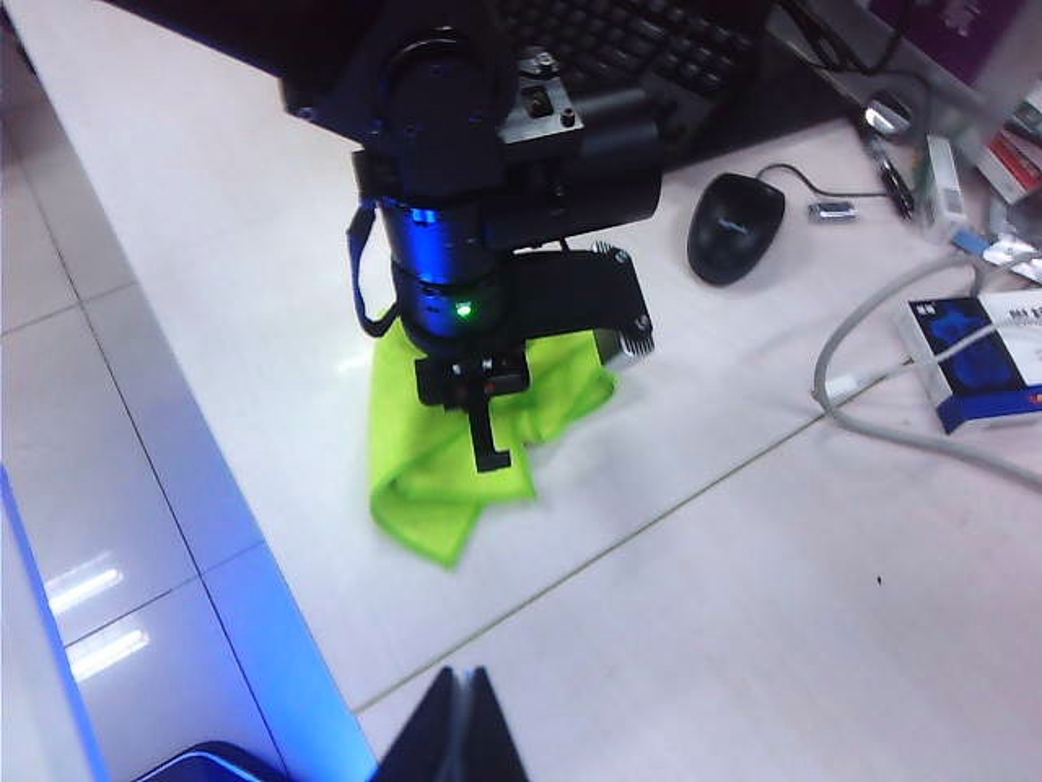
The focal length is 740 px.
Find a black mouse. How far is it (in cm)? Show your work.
Position in the image: (739, 210)
Endpoints: (695, 212), (765, 247)
Span in the image = sqrt((765 - 695)**2 + (247 - 212)**2) = 78 px
Physical span ~ 5.8 cm
Distance from the camera = focal length * physical span / span in the image = 740 * 5.8 / 78 = 55.0 cm
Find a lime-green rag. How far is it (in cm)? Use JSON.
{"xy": [429, 496], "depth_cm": 42.8}
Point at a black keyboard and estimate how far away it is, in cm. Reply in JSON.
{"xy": [689, 49], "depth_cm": 60.4}
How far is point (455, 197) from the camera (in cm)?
27.8
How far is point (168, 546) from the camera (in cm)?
117.9
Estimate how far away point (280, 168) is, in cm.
58.0
